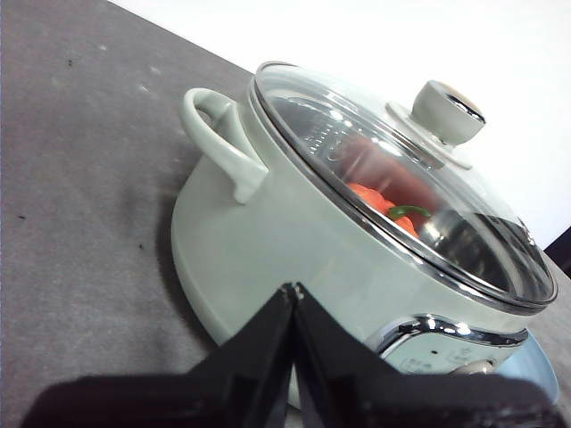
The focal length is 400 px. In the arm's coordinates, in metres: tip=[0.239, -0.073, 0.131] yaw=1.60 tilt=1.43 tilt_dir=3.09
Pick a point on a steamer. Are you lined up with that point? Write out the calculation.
Steamer: pixel (285, 242)
Going straight down, the gripper lands: below the image
Error right in the image ≈ 0.008 m
Error up in the image ≈ 0.063 m
Image right, in the arm's axes = (cos(yaw), sin(yaw)) = (cos(1.60), sin(1.60)) = (-0.029, 1.000)
Image up, in the arm's axes = (-sin(yaw), cos(yaw)) = (-1.000, -0.029)
Move = error right × image right + error up × image up = 0.008 × (-0.029, 1.000) + 0.063 × (-1.000, -0.029) = (-0.063, 0.006) m
Target = tip + move = (0.239, -0.073) + (-0.063, 0.006) = (0.176, -0.067) m
Distance to move = √((-0.063)² + 0.006²) = 0.063 m
Lined up (within 0.02 m)? 0.063 ≥ 0.02, so no
